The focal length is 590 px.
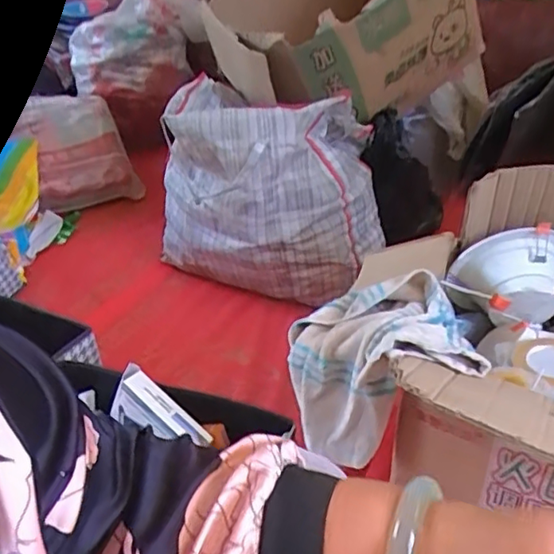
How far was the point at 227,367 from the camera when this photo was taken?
1.272 m

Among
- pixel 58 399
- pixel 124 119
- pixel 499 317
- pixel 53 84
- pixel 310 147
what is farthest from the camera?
pixel 53 84

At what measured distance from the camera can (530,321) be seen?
2.723ft

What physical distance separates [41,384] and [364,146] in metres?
1.313

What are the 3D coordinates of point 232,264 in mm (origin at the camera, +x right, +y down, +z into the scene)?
(-103, -29, 1370)

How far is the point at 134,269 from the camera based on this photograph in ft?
5.591

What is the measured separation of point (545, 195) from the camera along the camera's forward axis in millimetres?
817

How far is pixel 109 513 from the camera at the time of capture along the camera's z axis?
31.8 centimetres

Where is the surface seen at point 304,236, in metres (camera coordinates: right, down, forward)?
(0.059, -0.088, 1.250)

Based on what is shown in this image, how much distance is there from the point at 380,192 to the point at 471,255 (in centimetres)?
78.5

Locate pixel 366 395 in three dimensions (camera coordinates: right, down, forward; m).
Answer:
(0.105, 0.139, 0.687)

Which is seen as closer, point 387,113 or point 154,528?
point 154,528

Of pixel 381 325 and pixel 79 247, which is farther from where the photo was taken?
pixel 79 247

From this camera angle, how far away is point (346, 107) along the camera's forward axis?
52.99 inches

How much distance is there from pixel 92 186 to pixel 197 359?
88.5 cm

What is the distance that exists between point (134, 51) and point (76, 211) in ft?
2.755

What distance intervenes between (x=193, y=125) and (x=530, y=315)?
0.756 meters

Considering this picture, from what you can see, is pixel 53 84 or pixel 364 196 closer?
pixel 364 196

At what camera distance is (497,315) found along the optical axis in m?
0.856

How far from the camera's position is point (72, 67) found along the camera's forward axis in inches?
97.69

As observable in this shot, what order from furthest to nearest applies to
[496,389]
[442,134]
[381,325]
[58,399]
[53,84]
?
[53,84], [442,134], [381,325], [496,389], [58,399]

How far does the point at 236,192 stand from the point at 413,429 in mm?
670

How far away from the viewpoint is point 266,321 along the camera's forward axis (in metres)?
1.323
